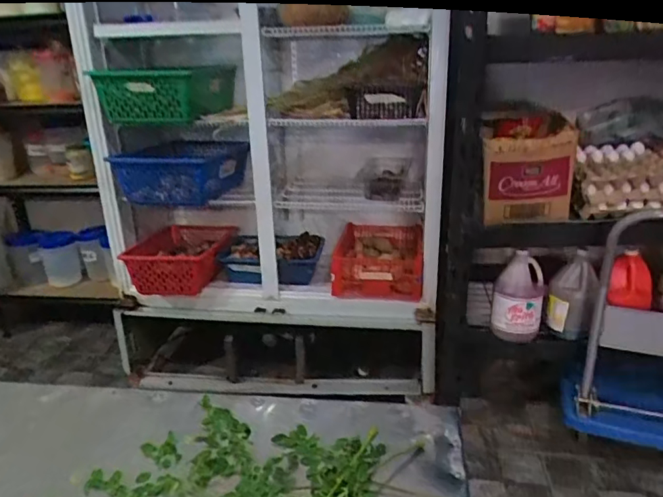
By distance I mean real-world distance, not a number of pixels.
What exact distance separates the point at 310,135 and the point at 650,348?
1.41 metres

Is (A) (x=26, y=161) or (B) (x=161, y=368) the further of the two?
(A) (x=26, y=161)

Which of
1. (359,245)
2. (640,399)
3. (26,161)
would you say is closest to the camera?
(640,399)

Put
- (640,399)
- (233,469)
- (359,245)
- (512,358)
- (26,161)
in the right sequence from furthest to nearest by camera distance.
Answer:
1. (26,161)
2. (359,245)
3. (512,358)
4. (640,399)
5. (233,469)

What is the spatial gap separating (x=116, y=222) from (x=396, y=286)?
3.636ft

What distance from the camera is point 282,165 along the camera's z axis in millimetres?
2273

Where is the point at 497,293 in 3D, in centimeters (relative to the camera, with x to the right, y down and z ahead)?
(53.6, 14.5, 169.3)

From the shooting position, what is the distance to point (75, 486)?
0.63 m

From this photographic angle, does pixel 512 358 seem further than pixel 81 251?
No

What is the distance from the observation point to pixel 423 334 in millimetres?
1946

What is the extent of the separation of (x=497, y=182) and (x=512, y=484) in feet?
3.19

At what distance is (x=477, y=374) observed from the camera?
1944 millimetres

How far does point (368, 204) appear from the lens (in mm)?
1880

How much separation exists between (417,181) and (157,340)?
1293mm

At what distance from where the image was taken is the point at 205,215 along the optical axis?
230.4 cm

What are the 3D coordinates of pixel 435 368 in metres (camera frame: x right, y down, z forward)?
(0.383, 0.443, 1.938)

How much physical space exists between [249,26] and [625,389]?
1.61 meters

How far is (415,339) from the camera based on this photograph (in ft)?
6.54

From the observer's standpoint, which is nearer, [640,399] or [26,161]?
[640,399]

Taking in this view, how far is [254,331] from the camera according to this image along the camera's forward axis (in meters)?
2.20

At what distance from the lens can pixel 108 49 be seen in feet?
5.72

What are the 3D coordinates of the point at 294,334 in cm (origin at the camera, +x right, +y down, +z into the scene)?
(-15.3, 35.4, 216.3)

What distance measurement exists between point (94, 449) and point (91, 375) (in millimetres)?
1882
